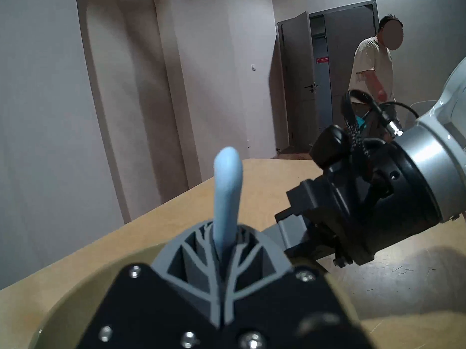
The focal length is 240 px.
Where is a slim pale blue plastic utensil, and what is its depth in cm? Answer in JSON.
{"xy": [225, 184], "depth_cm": 8.7}
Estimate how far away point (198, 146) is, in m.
2.095
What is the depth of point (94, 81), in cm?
154.6
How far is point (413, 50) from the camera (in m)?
3.012
